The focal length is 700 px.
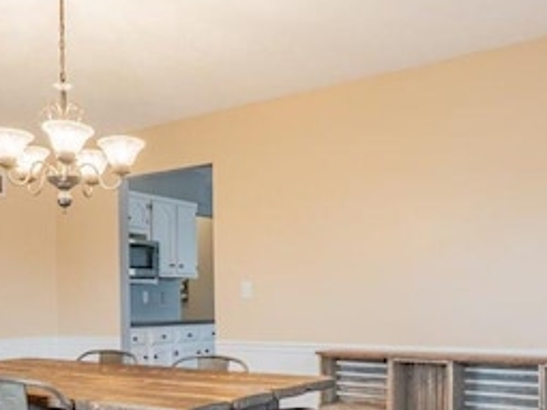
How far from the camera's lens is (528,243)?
156 inches

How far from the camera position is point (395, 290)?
14.3 feet

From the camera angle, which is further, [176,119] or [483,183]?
[176,119]

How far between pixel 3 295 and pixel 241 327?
6.77 ft

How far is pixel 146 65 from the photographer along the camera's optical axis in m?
4.17

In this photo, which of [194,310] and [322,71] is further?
[194,310]

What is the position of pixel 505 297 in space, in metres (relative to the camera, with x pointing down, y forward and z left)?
(0.53, 4.01, -1.29)

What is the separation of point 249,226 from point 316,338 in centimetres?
95

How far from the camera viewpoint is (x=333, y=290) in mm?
4598

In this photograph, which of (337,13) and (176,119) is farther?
(176,119)

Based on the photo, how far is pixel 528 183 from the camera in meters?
4.00

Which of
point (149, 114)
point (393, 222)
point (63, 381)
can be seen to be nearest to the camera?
point (63, 381)

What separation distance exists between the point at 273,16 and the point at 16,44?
54.9 inches

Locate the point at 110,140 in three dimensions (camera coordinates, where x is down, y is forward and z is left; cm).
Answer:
(-27, 300, 71)

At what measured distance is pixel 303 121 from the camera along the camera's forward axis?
484cm

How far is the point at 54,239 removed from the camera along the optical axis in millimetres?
6024

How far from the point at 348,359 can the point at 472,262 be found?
0.95 metres

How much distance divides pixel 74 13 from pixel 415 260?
241 cm

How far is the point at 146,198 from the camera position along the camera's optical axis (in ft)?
22.8

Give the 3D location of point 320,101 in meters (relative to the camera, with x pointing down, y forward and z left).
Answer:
(-0.67, 4.78, -0.30)

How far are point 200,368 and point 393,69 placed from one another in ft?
7.28

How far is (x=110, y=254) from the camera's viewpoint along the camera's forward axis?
5707 mm

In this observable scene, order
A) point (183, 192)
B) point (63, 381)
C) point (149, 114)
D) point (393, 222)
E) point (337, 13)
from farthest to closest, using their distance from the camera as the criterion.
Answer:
point (183, 192), point (149, 114), point (393, 222), point (337, 13), point (63, 381)
